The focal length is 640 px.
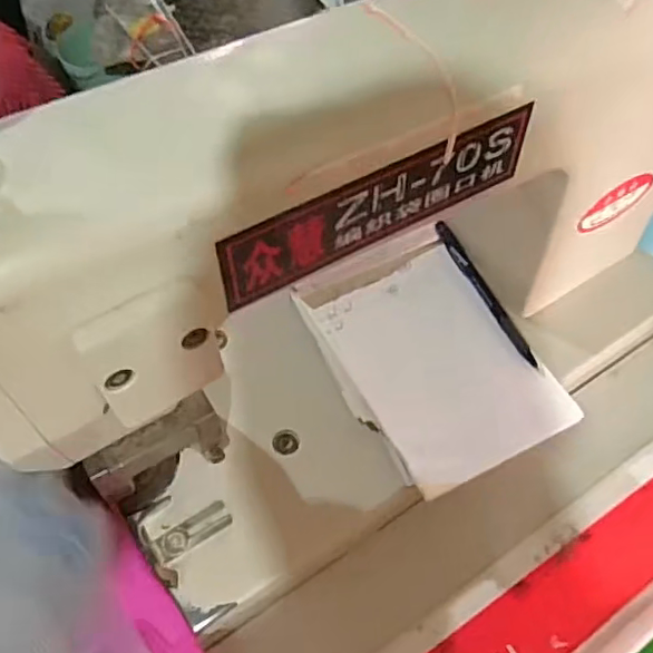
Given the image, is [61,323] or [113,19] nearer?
[61,323]

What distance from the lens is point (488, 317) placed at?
0.469 meters

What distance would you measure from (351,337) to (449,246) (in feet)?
0.363

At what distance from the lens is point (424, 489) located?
40.3 centimetres

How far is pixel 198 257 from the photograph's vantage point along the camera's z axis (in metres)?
0.242

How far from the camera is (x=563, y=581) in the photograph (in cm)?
42.1

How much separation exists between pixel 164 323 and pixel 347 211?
0.302 ft

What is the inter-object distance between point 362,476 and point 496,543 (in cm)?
10.8

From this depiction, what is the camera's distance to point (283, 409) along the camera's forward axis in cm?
43.9

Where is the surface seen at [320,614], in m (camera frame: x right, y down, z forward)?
(-0.004, 0.189, 0.418)

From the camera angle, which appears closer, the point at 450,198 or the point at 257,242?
the point at 257,242

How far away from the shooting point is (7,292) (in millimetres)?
210

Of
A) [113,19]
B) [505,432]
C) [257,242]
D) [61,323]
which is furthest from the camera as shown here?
[113,19]

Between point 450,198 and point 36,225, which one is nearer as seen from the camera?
point 36,225

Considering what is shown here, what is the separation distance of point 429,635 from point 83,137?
1.152 ft

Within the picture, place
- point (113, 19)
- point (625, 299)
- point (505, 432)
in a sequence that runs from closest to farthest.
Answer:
1. point (505, 432)
2. point (625, 299)
3. point (113, 19)

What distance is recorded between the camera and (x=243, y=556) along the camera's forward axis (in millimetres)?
386

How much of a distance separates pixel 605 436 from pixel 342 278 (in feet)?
0.757

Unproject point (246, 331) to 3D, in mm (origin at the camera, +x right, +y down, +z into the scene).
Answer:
(-59, 4, 475)

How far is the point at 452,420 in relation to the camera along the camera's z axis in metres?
0.418

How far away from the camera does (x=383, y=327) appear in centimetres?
46.8

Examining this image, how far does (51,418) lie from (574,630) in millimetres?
340

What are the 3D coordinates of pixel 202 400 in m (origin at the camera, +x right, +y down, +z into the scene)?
(-0.070, 0.042, 0.360)
